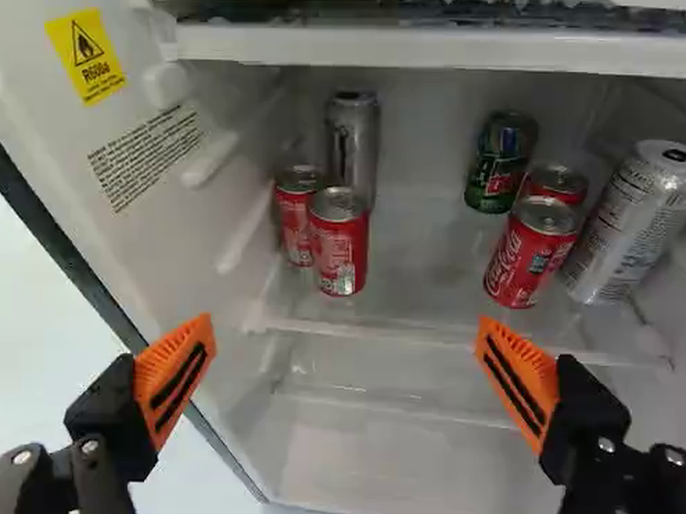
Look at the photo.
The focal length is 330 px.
Depth to the green can at pixel x=499, y=162, please. A rough figure will do. Reply in plain English.
The distance between the lens and the green can at pixel x=499, y=162 is 40 cm.
Checking: how far is the spot at x=130, y=220 from the green can at pixel x=499, y=162? A rough figure will do. Reply in plain English.
The spot at x=130, y=220 and the green can at pixel x=499, y=162 sit about 39 cm from each other.
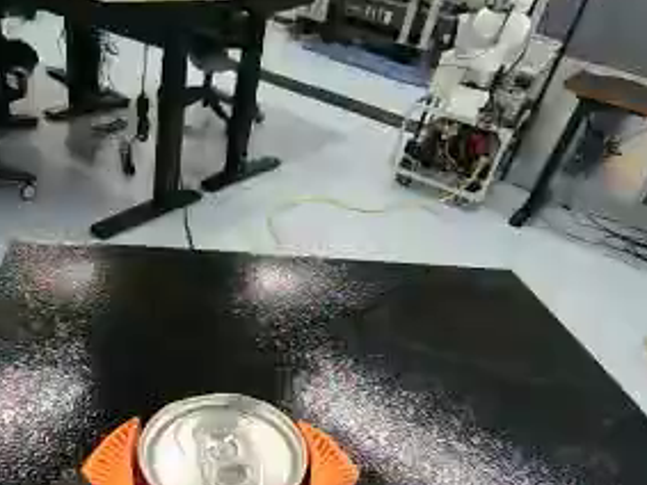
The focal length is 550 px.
Depth to the spot at x=408, y=33, please. A rough figure will do. Reply in plain English.
The distance between the lens and the spot at x=408, y=33 is 545 cm.
Checking: how far is the spot at x=424, y=309 from the spot at x=1, y=56? A rough figure will do. Reply in plain English.
The spot at x=424, y=309 and the spot at x=1, y=56 sit about 190 cm from each other.
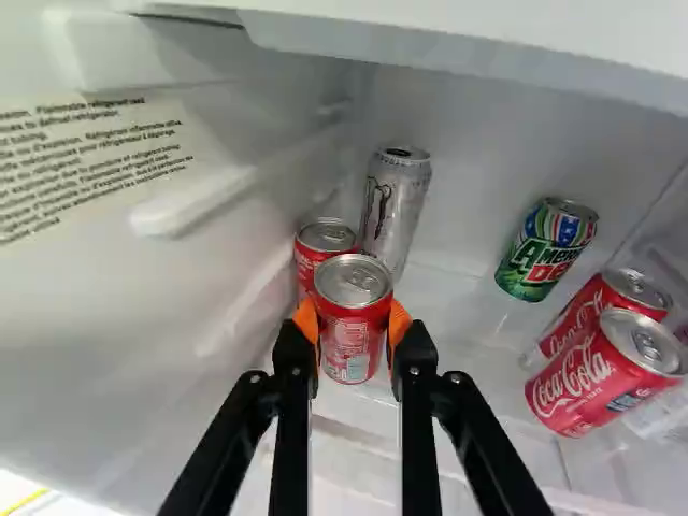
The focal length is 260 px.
Depth to the red can at pixel x=354, y=311, please. A rough figure will do. Reply in plain English.
The distance between the lens and the red can at pixel x=354, y=311 is 14 cm.
Checking: how far is the green can at pixel x=546, y=248 from the tall silver can at pixel x=398, y=199? A rough figure will do. Reply in plain English.
The green can at pixel x=546, y=248 and the tall silver can at pixel x=398, y=199 sit about 18 cm from each other.
